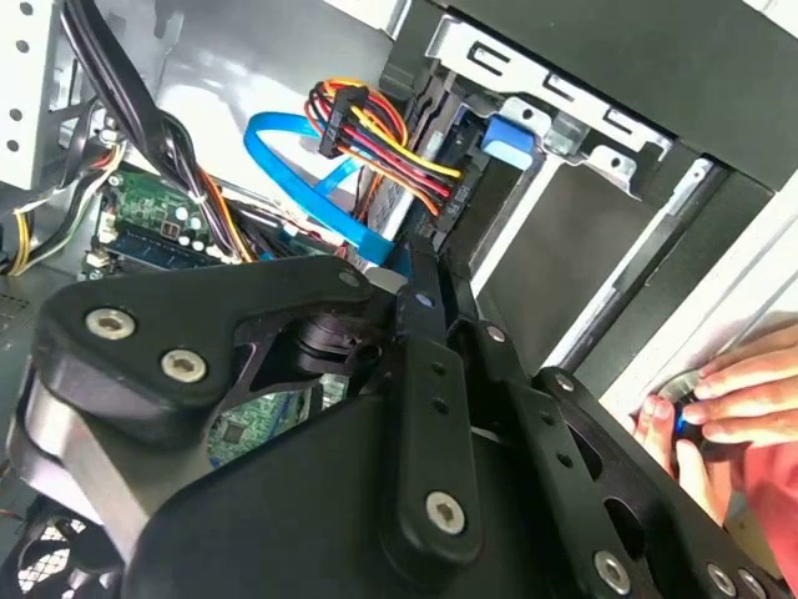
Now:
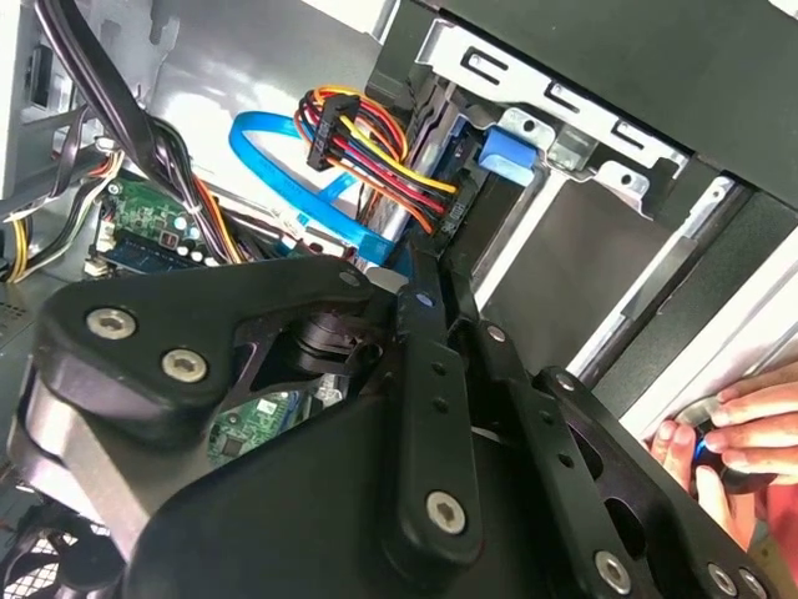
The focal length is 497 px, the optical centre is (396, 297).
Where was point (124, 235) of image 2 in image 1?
[125, 226]
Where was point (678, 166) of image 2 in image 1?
[663, 149]
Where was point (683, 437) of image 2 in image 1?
[664, 411]
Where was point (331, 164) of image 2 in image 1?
[341, 151]
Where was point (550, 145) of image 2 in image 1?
[546, 131]
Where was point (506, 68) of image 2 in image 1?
[508, 60]
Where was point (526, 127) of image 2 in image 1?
[525, 115]
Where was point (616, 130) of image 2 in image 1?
[607, 117]
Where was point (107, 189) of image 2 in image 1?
[108, 181]
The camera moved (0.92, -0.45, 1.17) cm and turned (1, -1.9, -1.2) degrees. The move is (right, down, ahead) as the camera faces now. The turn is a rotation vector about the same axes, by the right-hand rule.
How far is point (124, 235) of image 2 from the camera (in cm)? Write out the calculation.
Same point in image 1: (125, 226)
Lens distortion: small
Corrected for the turn = (125, 226) rotated by (-1, 1.9, 1.2) degrees = (148, 231)
Disparity in x = 148 − 124 = 24 px
Pixels from centre = 148 − 396 = -248 px
Depth = (focal length × move right − pixels from centre × move ahead) / disparity = (497 × 0.92 − (-248) × 1.17) / 24 = (457.24 − (-290.16)) / 24 = 747.4 / 24 = 31.1 cm
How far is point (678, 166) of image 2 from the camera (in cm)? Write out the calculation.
Same point in image 1: (663, 149)
Lens distortion: small
Corrected for the turn = (663, 149) rotated by (-1, 1.9, 1.2) degrees = (686, 162)
Disparity in x = 686 − 678 = 8 px, too small to triangulate
Depth by eye ≈ 14.2 cm
